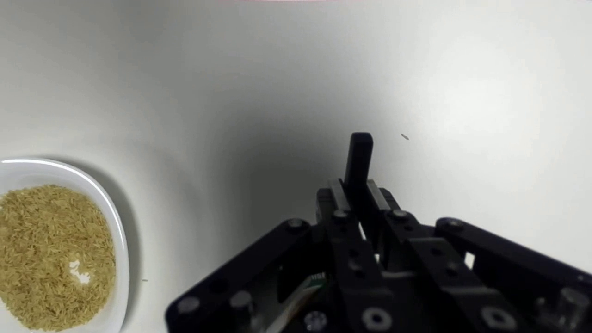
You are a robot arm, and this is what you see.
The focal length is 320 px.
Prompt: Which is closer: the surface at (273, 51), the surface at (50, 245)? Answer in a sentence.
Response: Between the surface at (273, 51) and the surface at (50, 245), the one that comes first in depth is the surface at (273, 51).

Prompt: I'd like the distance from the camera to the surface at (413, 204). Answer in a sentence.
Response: The distance from the camera to the surface at (413, 204) comes out to 28.6 centimetres.

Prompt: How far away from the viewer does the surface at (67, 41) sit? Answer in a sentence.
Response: The depth at the surface at (67, 41) is 33.2 centimetres.

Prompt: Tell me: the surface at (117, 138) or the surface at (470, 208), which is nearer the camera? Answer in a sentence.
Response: Looking at the surface at (117, 138) and the surface at (470, 208), the camera sits closer to the surface at (470, 208).

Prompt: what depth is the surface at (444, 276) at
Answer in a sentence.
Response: The surface at (444, 276) has a depth from the camera of 8.6 centimetres.

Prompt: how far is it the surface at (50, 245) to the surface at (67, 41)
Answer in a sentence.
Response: The real-world distance between the surface at (50, 245) and the surface at (67, 41) is approximately 21.8 centimetres.

